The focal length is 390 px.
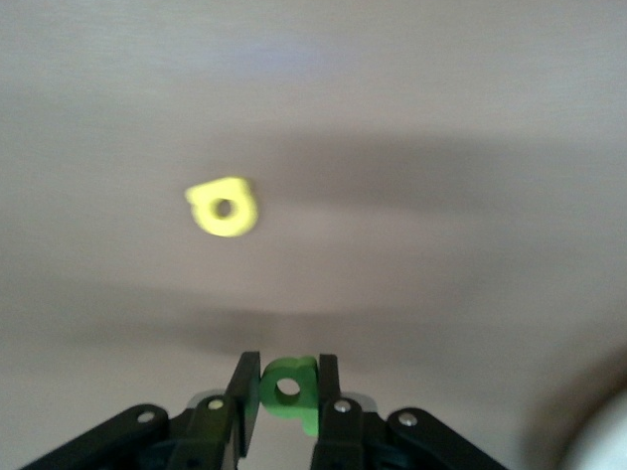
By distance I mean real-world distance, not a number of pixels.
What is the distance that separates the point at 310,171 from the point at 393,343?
0.102m

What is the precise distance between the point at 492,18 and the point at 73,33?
17.0 centimetres

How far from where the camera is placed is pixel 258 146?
0.170m

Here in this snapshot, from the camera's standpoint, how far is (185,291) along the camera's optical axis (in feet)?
0.633

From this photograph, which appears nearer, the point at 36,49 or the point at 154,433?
the point at 154,433

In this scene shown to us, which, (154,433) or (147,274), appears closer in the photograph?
(154,433)

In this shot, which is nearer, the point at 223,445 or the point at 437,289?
the point at 223,445

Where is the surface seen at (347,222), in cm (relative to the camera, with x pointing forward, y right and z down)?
(18.2, 1.6, -0.6)

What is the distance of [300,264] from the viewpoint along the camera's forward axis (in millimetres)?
189

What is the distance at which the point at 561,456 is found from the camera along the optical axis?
233 millimetres

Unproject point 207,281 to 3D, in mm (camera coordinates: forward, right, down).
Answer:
(191, -53, 23)

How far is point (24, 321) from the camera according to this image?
197 mm

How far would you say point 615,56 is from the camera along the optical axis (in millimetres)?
160

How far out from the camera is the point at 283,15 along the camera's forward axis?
0.153 meters

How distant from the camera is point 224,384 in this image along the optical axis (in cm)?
21.2

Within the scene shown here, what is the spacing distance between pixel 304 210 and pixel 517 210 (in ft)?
0.332

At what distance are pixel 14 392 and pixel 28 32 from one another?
0.609 feet
